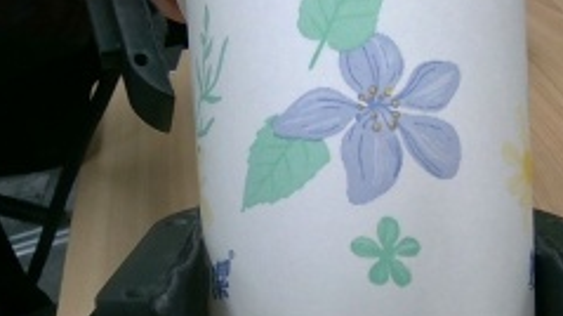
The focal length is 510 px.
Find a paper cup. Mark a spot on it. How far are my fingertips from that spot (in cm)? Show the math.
Where the fingertips would meet: pixel (357, 246), depth ~ 11.2 cm
Paper cup: pixel (356, 31), depth ~ 7.0 cm
Forward = object depth - fingertip depth = 7.0 - 11.2 = -4.2 cm
Right of the fingertips ~ -0.3 cm
Down from the fingertips ~ -3.2 cm
Total distance = sqrt(forward**2 + right**2 + down**2) = sqrt((-4.2)**2 + (-0.3)**2 + (-3.2)**2) = 5.3 cm
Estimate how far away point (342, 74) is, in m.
0.071
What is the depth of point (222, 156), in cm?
7.9
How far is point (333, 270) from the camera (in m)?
0.071
